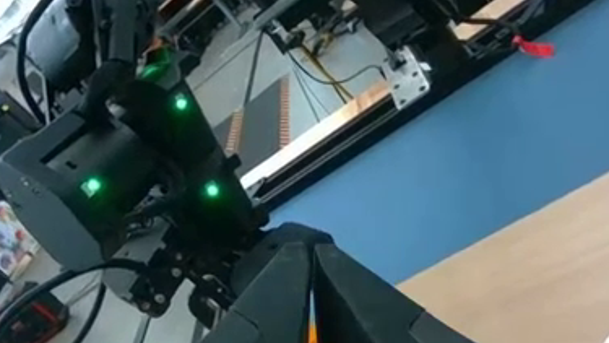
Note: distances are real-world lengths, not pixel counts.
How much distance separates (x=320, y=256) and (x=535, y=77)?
0.571 m

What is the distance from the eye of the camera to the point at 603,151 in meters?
0.458

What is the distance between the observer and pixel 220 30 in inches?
191.64

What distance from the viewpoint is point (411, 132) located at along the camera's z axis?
2.264 ft

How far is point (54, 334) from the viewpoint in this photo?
3323 mm

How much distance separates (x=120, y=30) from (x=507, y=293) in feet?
0.981

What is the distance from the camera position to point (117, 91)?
29.1 cm

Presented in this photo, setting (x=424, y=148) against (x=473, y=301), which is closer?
(x=473, y=301)

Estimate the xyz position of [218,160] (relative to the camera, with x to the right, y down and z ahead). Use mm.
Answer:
(-58, -8, 346)

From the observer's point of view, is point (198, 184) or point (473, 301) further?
point (473, 301)

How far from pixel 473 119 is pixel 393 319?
580mm

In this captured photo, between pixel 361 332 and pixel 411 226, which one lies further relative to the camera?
pixel 411 226

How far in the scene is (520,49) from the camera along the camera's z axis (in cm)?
65.7

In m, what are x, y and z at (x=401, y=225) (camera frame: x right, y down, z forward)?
(0.101, 0.056, 0.563)

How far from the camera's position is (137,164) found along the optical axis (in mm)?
296

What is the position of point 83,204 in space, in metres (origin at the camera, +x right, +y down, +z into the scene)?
(-0.115, 0.017, 0.264)

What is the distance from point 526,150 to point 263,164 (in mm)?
479

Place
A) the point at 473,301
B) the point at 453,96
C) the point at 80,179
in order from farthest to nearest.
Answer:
the point at 453,96
the point at 473,301
the point at 80,179

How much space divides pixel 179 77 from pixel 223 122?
3661 mm

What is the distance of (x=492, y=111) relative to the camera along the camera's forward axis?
0.604 meters

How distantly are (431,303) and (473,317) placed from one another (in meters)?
0.040

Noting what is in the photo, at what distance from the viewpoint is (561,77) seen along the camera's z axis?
1.862ft

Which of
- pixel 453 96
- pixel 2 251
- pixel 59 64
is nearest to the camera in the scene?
pixel 59 64
